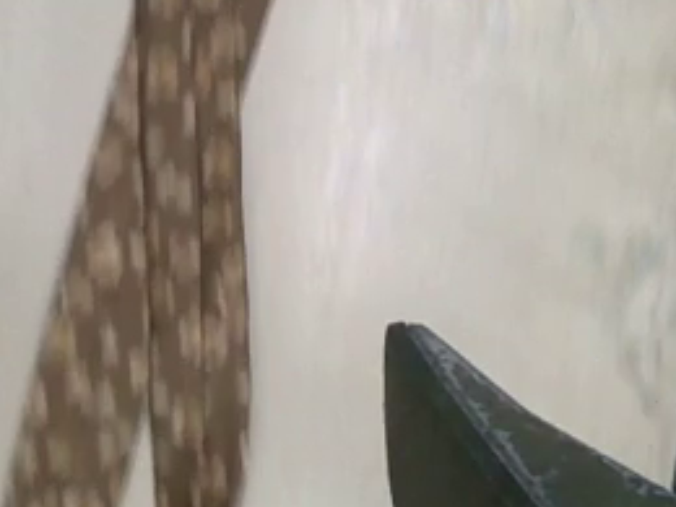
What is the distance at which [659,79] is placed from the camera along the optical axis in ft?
1.43

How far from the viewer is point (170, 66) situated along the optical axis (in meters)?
0.37

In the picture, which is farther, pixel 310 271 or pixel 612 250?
pixel 612 250

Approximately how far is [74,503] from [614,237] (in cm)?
21.7

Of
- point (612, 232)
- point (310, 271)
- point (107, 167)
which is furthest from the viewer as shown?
point (612, 232)

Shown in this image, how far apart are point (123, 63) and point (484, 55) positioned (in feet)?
0.43

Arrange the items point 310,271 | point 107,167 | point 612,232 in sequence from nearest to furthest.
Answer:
point 107,167 → point 310,271 → point 612,232

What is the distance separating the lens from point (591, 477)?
0.10 meters

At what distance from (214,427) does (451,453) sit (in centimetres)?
27.7

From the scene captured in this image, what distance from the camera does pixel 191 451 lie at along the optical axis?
1.220 ft

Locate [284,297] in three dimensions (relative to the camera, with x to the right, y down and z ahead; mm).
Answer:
(-19, 14, 385)

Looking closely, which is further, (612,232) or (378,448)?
(612,232)

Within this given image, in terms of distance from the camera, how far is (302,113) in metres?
0.39

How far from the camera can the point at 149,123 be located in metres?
0.36

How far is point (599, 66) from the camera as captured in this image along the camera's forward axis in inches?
16.79

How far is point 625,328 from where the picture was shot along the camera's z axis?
432mm

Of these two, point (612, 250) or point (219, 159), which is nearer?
point (219, 159)

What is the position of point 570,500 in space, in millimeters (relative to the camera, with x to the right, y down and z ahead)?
(18, 19, 90)

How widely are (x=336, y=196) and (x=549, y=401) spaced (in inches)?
4.33

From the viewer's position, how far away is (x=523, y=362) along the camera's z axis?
0.42 m

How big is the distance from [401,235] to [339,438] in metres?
0.07

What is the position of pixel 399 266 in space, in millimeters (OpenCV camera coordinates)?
(20, 4, 400)

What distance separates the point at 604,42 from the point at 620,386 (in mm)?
128
